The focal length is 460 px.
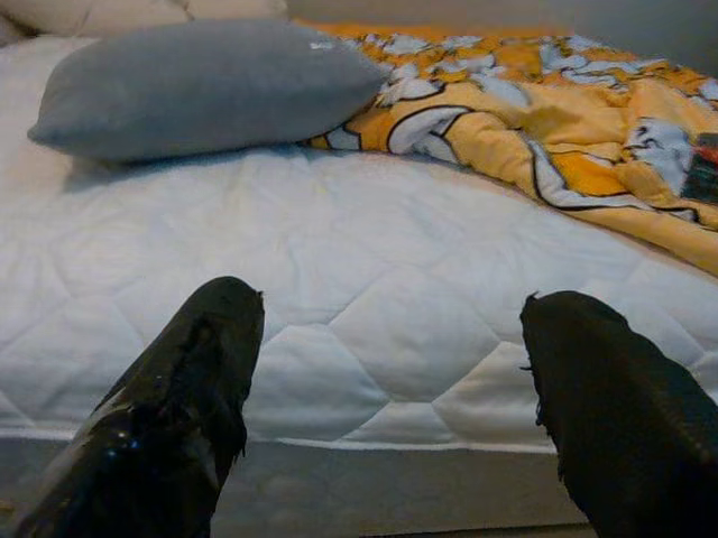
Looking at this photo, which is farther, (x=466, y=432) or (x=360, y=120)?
(x=360, y=120)

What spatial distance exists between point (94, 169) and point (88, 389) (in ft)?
1.041

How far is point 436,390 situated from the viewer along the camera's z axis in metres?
0.390

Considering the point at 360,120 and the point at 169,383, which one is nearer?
the point at 169,383

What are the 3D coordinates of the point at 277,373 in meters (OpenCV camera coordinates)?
(-0.068, 0.090, 0.383)

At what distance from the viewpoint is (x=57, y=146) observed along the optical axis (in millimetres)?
497

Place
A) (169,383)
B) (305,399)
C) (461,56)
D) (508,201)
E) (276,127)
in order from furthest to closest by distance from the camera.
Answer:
(461,56) → (276,127) → (508,201) → (305,399) → (169,383)

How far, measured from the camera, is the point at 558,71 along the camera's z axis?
3.094 feet

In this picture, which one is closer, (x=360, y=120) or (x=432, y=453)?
(x=432, y=453)

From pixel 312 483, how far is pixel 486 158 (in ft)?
1.313

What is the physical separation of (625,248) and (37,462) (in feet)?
1.880

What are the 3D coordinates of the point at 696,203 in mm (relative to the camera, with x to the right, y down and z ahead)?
(344, -65, 458)

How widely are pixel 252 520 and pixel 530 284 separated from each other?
0.369m

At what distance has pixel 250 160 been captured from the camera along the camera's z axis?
591mm

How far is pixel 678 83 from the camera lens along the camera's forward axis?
859mm

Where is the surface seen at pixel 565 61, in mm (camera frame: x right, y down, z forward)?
(461, -457, 999)

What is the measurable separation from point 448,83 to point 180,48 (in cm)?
32.9

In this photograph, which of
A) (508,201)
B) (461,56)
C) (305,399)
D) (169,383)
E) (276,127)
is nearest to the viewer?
(169,383)

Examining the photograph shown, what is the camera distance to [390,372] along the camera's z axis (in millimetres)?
389

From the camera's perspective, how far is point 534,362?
0.099 metres

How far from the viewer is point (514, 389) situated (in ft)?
1.270

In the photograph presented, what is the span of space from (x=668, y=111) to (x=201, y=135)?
62.0 centimetres

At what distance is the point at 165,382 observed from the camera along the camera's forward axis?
6.3 centimetres
